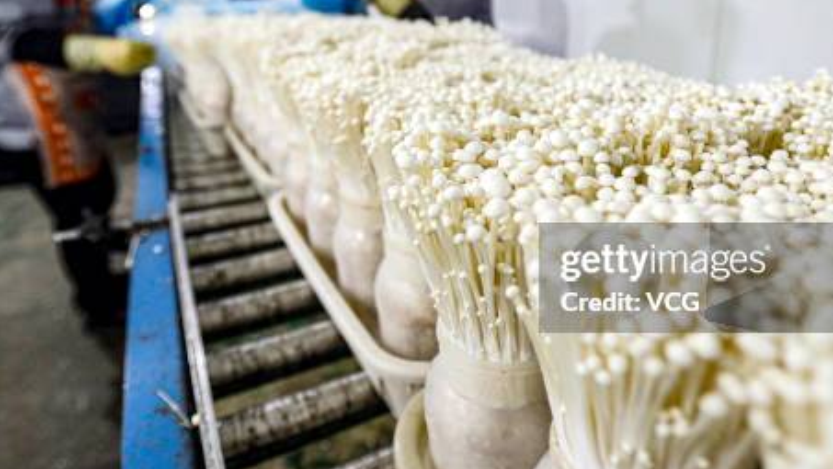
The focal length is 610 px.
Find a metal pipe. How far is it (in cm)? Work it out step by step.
Pixel: (298, 414)
Edge pixels: (219, 440), (374, 388)
Apparent size = √((374 - 219)² + (440 - 388)²) = 163 px
True size ≈ 25.6 cm
Depth = focal length × true size / apparent size = 610 × 25.6 / 163 = 95.8 cm
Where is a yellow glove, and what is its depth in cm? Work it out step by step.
Pixel: (107, 54)
Edge pixels: (63, 50), (155, 57)
Apparent size = √((155 - 63)² + (57 - 50)²) = 92 px
True size ≈ 27.5 cm
Depth = focal length × true size / apparent size = 610 × 27.5 / 92 = 182.3 cm
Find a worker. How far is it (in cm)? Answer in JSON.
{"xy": [35, 50], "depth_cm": 175.5}
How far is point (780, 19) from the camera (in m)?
1.276
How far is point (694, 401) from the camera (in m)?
0.557
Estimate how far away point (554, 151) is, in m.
0.697
